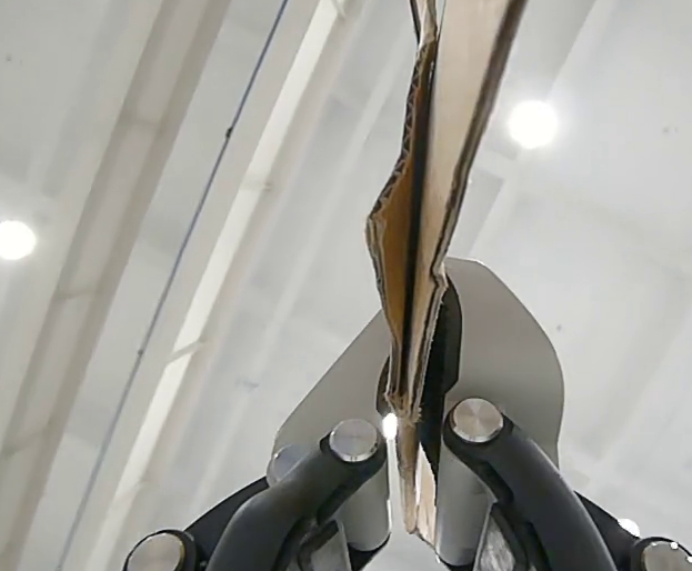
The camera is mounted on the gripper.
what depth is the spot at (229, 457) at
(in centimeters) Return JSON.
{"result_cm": 355.4}
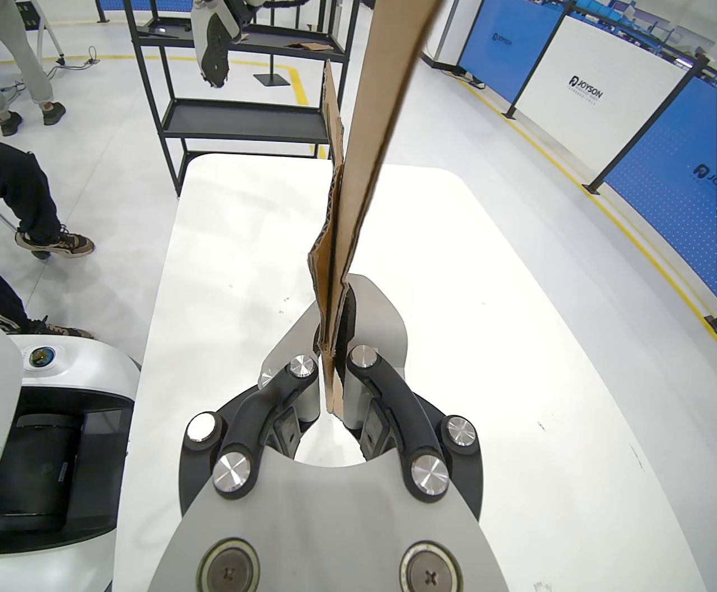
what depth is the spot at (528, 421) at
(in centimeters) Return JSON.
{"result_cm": 31.5}
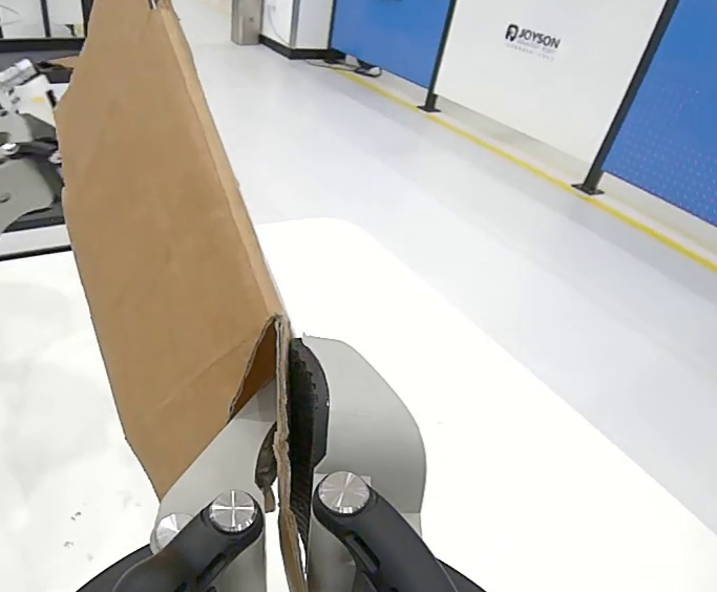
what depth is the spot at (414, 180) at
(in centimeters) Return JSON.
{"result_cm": 286.0}
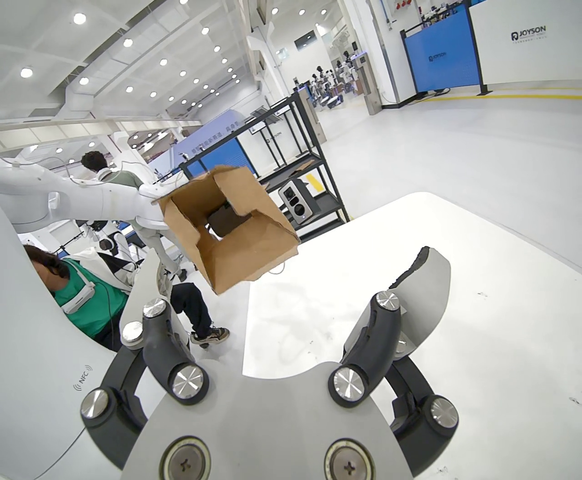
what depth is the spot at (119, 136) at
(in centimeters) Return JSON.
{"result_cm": 461.6}
